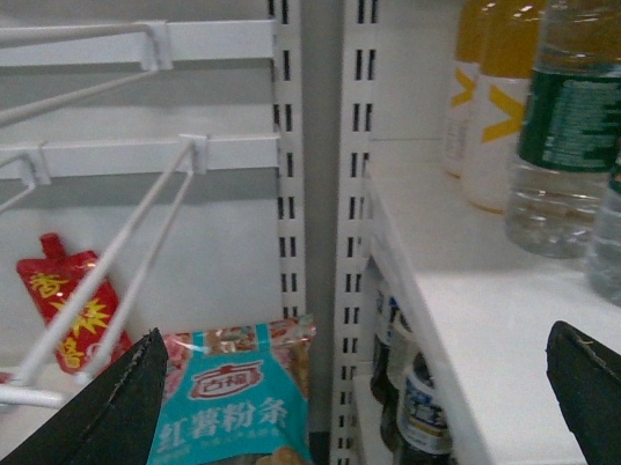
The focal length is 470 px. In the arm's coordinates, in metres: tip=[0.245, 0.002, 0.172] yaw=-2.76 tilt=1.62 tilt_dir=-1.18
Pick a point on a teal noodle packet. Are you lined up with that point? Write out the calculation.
Teal noodle packet: at (238, 423)
Going straight down, the gripper lands: below the picture
Gap right in the picture ≈ -0.077 m
Gap up in the picture ≈ 0.227 m
Picture right, in the arm's axes = (cos(yaw), sin(yaw)) = (cos(-2.76), sin(-2.76)) = (-0.928, -0.372)
Picture up, in the arm's axes = (-sin(yaw), cos(yaw)) = (0.372, -0.928)
Move = gap right × picture right + gap up × picture up = -0.077 × (-0.928, -0.372) + 0.227 × (0.372, -0.928) = (0.156, -0.182) m
Target = tip + move = (0.245, 0.002) + (0.156, -0.182) = (0.401, -0.180) m
Distance to move = √(0.156² + (-0.182)²) = 0.240 m
Lined up (within 0.02 m)? 0.240 ≥ 0.02, so no
